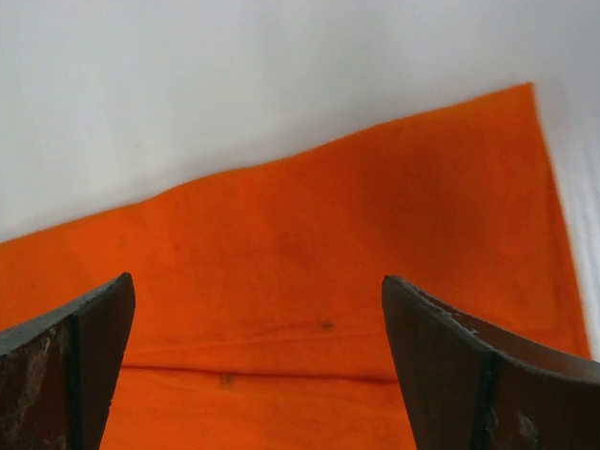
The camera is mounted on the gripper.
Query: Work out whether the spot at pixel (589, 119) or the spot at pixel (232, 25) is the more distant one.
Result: the spot at pixel (232, 25)
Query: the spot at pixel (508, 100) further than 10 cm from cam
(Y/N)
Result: Y
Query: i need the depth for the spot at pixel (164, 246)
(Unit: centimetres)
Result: 25.7 cm
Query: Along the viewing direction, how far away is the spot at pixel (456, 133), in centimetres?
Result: 19.5 cm
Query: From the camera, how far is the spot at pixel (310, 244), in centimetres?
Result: 22.4 cm
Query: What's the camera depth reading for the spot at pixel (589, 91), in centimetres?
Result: 17.7 cm
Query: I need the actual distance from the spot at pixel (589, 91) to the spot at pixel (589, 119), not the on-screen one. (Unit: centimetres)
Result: 1.2 cm
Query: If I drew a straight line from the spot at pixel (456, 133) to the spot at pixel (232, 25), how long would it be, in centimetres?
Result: 13.6 cm
